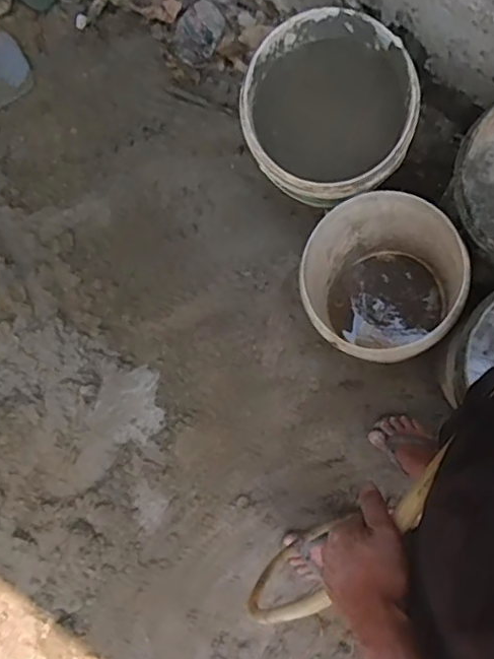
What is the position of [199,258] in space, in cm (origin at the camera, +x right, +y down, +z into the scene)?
(-11.0, -16.4, 145.4)

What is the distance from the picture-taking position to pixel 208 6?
142.8 cm

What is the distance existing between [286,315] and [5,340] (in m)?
0.628

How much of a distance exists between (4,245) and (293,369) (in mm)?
720

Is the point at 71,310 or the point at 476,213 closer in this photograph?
the point at 476,213

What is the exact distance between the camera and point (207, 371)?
1.423 m

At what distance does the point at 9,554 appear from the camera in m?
1.373

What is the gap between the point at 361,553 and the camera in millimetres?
522

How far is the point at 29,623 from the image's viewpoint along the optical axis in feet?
4.576

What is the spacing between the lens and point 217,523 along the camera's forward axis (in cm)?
136.5

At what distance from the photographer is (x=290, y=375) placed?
1.399 meters

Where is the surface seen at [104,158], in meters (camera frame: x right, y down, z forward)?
(-0.336, -0.402, 1.502)

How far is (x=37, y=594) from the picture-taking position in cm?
139.1

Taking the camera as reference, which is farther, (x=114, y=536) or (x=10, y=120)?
(x=10, y=120)

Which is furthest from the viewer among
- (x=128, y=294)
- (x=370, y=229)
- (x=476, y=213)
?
(x=128, y=294)

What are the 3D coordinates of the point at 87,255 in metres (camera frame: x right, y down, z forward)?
(-0.369, -0.168, 1.455)

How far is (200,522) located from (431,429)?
0.567 meters

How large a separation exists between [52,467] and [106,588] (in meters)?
0.307

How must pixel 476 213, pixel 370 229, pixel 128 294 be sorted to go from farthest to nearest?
1. pixel 128 294
2. pixel 370 229
3. pixel 476 213

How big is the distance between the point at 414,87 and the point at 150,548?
3.611 feet

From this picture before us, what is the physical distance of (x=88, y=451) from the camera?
1.406m

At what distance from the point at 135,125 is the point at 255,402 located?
2.345 ft

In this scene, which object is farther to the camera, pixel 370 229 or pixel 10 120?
pixel 10 120
